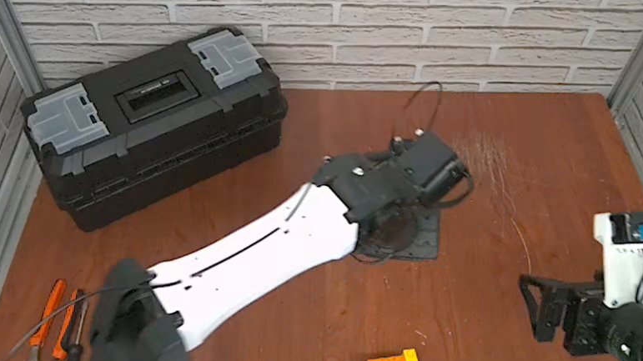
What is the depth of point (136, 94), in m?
0.99
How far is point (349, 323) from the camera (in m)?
0.94
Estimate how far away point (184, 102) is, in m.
0.98
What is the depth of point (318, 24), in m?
1.14
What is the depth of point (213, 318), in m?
0.48
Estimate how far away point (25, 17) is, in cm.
111.9
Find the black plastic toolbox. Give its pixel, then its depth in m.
(205, 110), 0.980 m
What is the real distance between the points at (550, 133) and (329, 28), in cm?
48.1
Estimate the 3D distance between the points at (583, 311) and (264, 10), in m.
0.76
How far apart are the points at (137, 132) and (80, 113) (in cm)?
9.8
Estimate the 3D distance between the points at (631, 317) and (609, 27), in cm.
74.7
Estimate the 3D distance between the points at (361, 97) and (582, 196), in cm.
45.5
